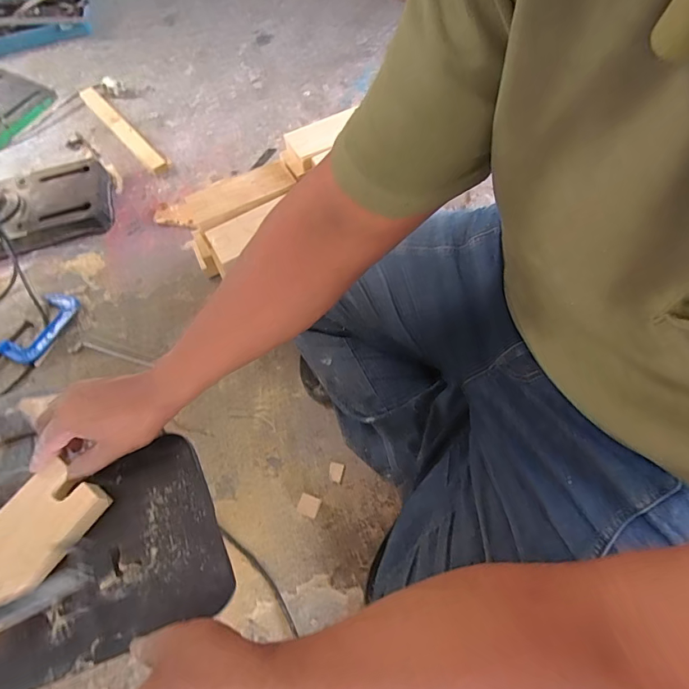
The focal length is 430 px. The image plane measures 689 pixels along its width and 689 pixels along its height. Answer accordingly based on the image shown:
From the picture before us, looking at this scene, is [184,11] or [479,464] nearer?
[479,464]

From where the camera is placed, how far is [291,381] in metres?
0.684

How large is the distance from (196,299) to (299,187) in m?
0.483

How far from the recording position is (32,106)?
2.523 feet

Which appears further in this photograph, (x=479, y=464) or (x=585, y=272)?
(x=479, y=464)

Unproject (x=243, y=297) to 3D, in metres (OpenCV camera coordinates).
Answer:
(-0.088, -0.041, 0.374)

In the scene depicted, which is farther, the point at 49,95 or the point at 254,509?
the point at 49,95

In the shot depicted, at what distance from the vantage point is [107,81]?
1046 mm

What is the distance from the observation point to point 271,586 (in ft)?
1.822

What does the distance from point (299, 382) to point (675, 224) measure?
0.545 meters

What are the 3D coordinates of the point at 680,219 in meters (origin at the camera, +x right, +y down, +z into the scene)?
(0.153, -0.057, 0.195)

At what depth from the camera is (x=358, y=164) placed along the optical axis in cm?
28.9

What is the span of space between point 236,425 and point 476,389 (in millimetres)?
388

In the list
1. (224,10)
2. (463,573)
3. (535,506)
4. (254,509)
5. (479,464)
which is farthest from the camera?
(224,10)

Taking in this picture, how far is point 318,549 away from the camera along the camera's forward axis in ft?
1.898

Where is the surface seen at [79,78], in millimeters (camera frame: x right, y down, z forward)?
(-676, -680, 1093)

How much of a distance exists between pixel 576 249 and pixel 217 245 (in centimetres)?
53.3

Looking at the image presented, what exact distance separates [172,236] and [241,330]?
559 mm

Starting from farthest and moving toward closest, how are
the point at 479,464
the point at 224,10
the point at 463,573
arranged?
1. the point at 224,10
2. the point at 479,464
3. the point at 463,573

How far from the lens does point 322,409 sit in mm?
663

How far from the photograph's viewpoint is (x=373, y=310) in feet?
1.713

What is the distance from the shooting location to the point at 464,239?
1.662 feet

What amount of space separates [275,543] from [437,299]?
391 millimetres
